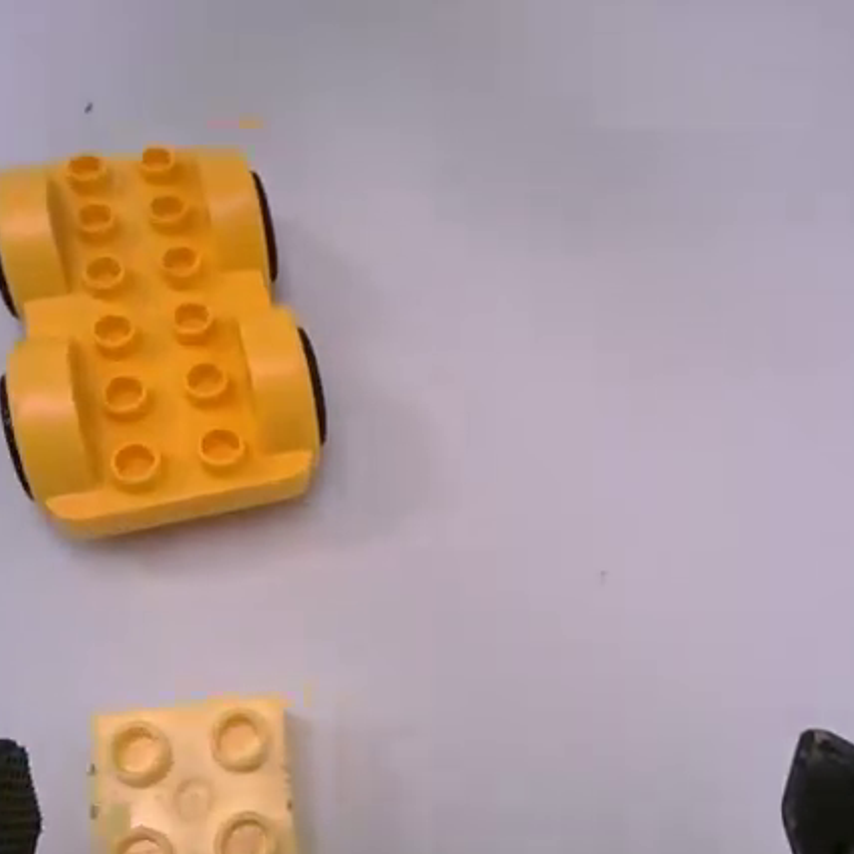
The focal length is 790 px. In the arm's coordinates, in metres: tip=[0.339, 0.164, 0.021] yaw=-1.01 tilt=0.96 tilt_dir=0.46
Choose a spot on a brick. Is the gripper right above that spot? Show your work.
Brick: at (195, 842)
Where the gripper would land: (363, 831)
Gap right in the image ≈ -0.029 m
Gap up in the image ≈ -0.004 m
Image right, in the arm's axes = (cos(yaw), sin(yaw)) = (cos(-1.01), sin(-1.01)) = (0.532, -0.847)
Image up, in the arm's axes = (-sin(yaw), cos(yaw)) = (0.847, 0.532)
Move = gap right * image right + gap up * image up = -0.029 * (0.532, -0.847) + (-0.004) * (0.847, 0.532) = (-0.019, 0.022) m
Goal = tip + move = (0.339, 0.164) + (-0.019, 0.022) = (0.320, 0.186) m
Length of the move = sqrt((-0.019)^2 + 0.022^2) = 0.029 m
Lined up (within 0.02 m)? 0.029 >= 0.02, so no
